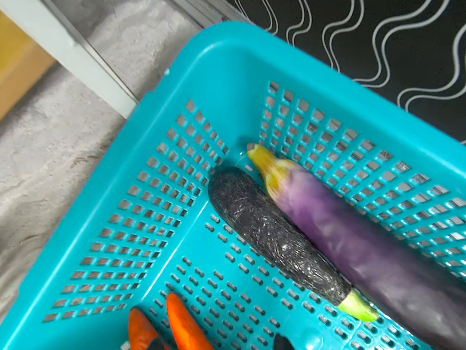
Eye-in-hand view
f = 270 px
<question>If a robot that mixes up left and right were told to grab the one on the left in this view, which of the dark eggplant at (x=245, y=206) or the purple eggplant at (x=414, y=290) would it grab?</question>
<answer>The purple eggplant.</answer>
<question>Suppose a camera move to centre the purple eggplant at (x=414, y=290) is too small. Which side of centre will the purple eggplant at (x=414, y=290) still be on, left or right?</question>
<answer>Right.</answer>
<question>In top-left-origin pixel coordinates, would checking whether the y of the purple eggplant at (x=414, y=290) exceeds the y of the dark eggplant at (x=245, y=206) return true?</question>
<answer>Yes.</answer>
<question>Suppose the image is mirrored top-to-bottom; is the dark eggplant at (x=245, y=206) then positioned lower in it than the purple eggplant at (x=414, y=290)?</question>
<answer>Yes.</answer>
